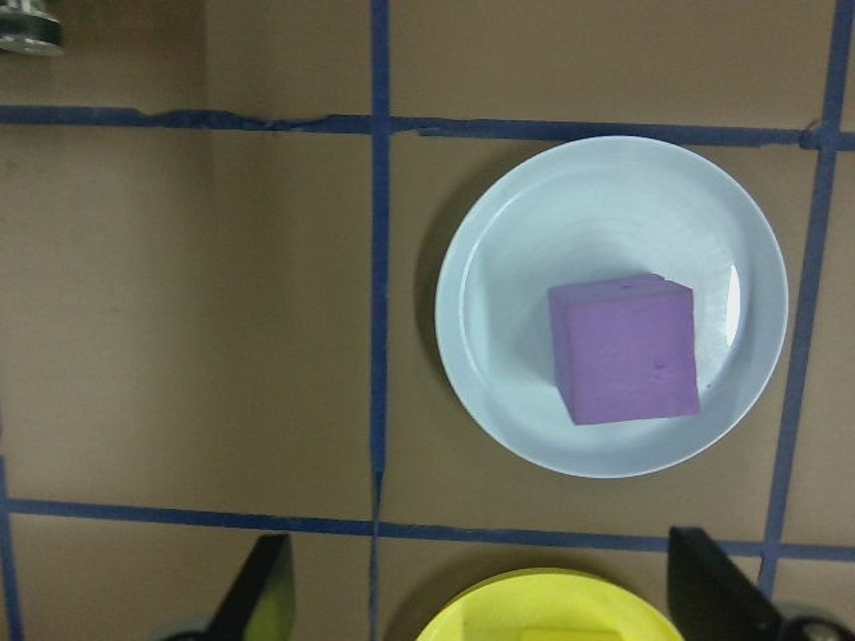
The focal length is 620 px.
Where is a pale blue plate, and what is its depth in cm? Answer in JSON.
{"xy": [535, 253], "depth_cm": 38.2}
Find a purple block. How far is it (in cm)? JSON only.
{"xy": [623, 349], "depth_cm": 33.4}
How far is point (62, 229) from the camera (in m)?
0.402
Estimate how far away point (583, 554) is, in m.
0.428
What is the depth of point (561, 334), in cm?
35.5
